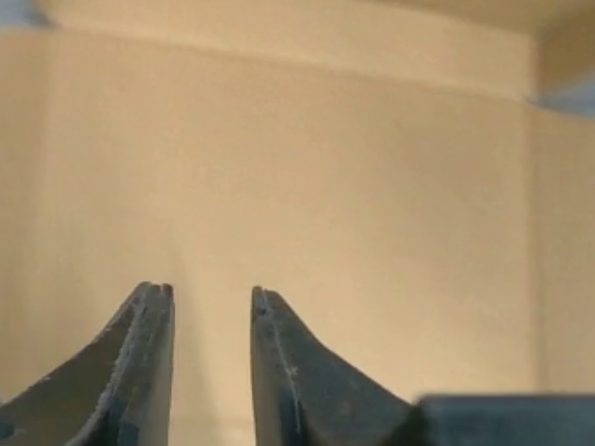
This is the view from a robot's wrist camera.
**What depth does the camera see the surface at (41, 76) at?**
~240mm.

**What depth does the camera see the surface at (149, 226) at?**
~239mm.

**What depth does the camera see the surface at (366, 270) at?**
~260mm.

